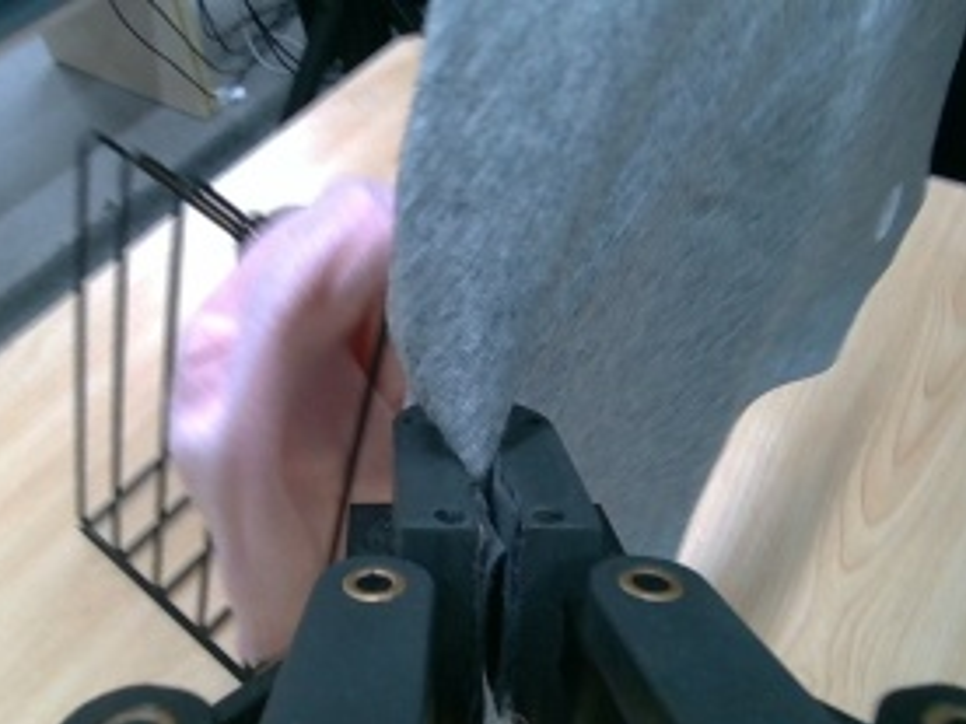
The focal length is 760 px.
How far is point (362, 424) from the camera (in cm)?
23.9
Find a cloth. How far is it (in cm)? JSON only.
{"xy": [278, 337], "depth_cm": 20.5}
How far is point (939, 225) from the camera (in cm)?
45.9
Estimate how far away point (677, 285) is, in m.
0.144
